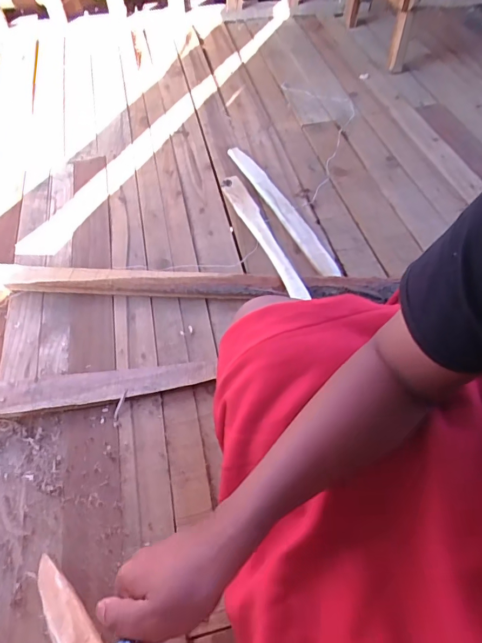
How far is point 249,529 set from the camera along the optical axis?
0.343 metres

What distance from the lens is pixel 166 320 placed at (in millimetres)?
767

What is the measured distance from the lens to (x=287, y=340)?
0.516 metres

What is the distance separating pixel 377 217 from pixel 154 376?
1.912 feet

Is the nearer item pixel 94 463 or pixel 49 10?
pixel 94 463

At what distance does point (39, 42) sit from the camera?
145.0 centimetres

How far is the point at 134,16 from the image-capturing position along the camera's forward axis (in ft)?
4.915

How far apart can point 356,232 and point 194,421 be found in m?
0.525

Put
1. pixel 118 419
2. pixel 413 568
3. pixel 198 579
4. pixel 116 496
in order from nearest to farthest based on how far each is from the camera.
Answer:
1. pixel 198 579
2. pixel 413 568
3. pixel 116 496
4. pixel 118 419

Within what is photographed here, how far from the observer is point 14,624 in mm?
505

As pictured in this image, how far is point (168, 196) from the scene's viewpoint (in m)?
0.968

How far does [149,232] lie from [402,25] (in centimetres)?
98.0

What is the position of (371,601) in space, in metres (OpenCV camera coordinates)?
(0.121, 0.259, 0.382)

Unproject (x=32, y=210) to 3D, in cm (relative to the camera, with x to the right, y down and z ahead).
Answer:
(-46.7, -24.8, 92.4)

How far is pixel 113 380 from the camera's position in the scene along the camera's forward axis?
2.204 ft

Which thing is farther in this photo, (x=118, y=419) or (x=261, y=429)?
(x=118, y=419)

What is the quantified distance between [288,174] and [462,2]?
41.52 inches

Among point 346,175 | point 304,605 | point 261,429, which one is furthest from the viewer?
point 346,175

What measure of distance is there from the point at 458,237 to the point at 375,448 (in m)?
0.202

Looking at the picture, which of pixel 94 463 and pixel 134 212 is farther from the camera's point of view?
pixel 134 212

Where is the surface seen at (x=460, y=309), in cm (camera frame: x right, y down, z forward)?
(16.2, -0.9, 30.5)

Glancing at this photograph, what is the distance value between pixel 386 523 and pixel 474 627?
3.82 inches

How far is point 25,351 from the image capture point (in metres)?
0.744
